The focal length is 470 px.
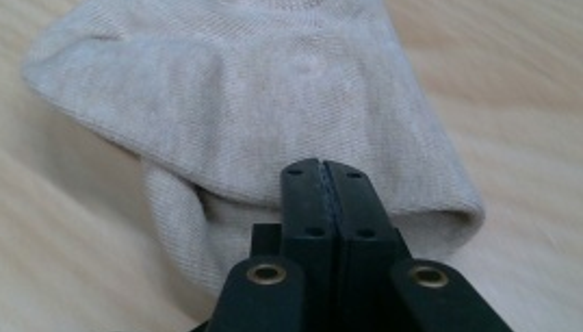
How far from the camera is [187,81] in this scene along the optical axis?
0.110m

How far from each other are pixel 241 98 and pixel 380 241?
5.3 cm

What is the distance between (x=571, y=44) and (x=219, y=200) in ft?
0.429

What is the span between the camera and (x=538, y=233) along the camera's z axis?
0.122 m

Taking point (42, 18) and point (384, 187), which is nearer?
point (384, 187)

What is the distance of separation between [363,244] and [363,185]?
0.021 metres

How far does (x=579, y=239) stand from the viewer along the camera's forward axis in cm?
12.3

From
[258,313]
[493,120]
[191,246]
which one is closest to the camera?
[258,313]

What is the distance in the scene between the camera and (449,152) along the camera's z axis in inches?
4.34

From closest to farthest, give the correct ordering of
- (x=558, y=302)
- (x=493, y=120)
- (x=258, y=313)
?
(x=258, y=313) < (x=558, y=302) < (x=493, y=120)

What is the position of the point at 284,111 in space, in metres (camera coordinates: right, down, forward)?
(-0.002, -0.013, 0.113)

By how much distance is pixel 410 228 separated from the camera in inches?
4.07

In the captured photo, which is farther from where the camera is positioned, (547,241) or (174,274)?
(547,241)

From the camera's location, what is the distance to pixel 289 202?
3.39 inches

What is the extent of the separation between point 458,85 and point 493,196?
0.036 m

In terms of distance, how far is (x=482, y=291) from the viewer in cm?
11.2

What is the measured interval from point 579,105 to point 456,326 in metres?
0.115

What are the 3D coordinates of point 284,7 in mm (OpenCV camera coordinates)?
(-2, -47, 143)

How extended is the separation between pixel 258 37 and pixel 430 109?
50 mm

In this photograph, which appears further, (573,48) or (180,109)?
(573,48)

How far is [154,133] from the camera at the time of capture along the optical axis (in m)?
0.100

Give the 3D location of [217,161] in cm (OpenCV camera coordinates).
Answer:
(-1.6, -0.1, 10.2)

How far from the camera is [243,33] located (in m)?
0.130
